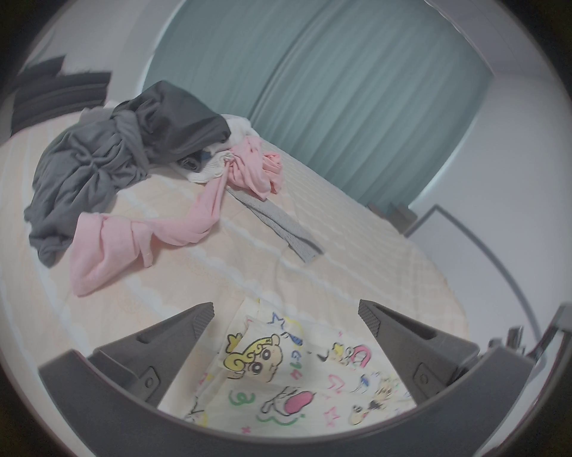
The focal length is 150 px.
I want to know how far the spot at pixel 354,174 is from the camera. 1290 mm.
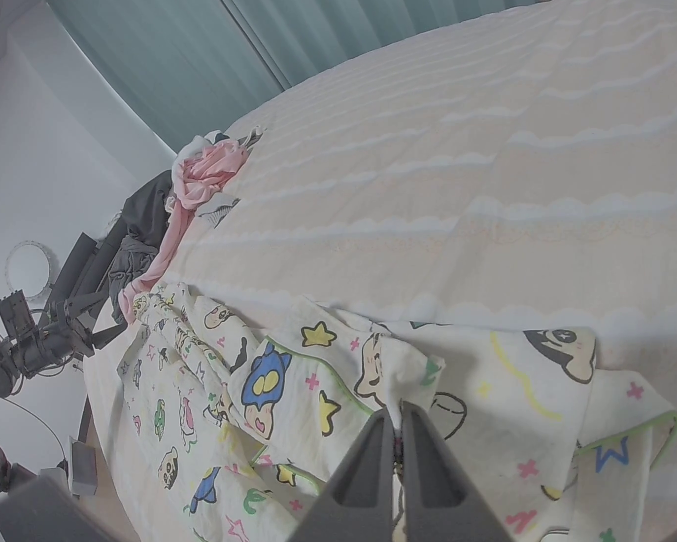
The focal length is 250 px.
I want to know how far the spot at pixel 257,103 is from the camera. 1531 mm.
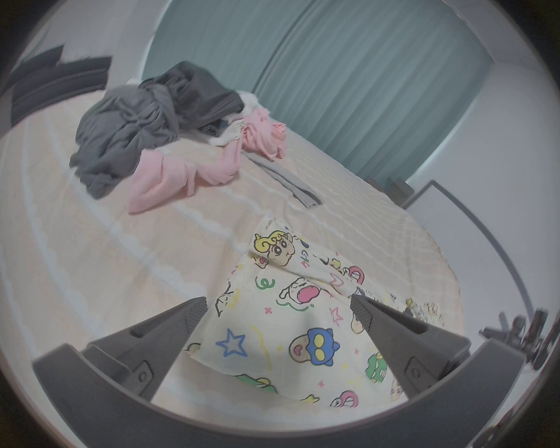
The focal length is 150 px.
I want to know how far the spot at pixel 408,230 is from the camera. 645 mm.
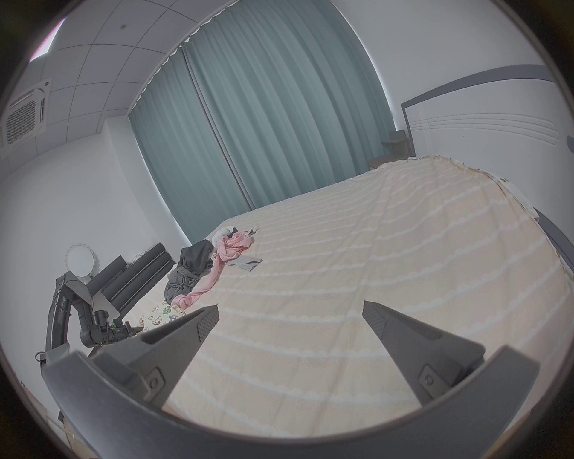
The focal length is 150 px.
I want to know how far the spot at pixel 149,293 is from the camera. 799 mm.
